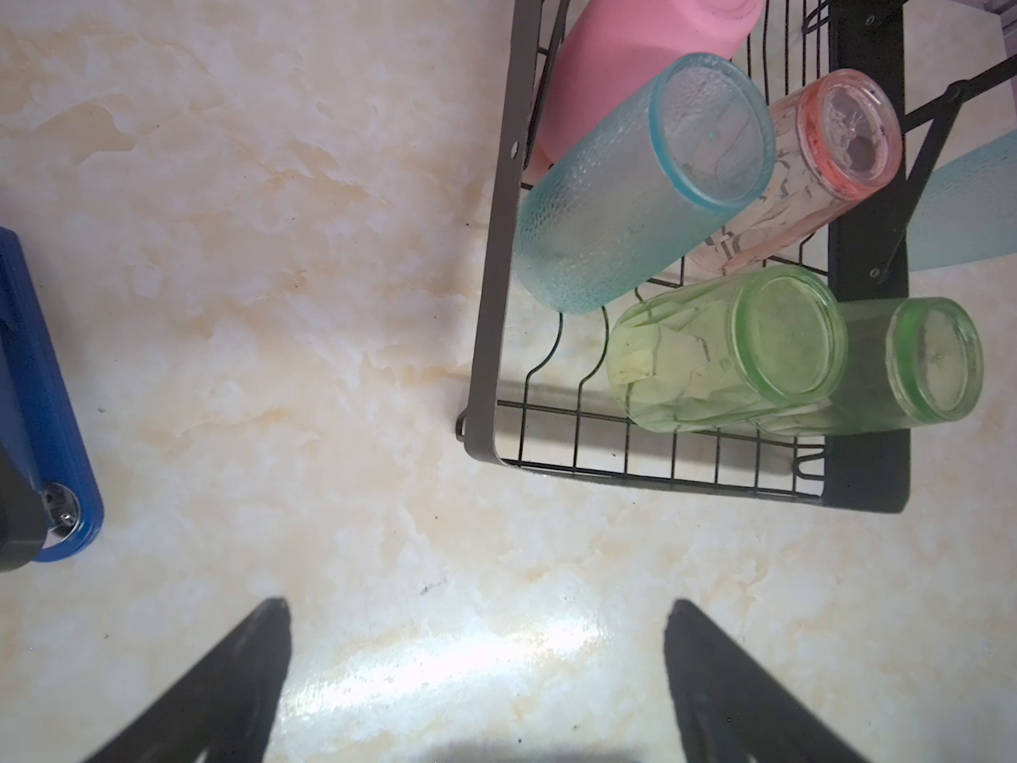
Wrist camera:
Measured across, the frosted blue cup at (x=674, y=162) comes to 62 mm.
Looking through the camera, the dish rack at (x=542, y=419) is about 280 mm away.
